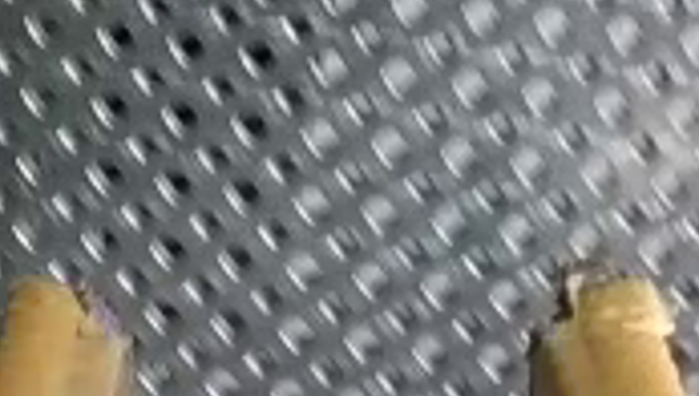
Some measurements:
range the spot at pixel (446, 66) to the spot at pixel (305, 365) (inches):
3.9
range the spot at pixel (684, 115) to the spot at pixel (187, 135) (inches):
5.5
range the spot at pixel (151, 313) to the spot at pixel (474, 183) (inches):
4.0
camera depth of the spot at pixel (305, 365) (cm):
36.4
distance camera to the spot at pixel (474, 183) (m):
0.347
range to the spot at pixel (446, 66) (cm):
33.7
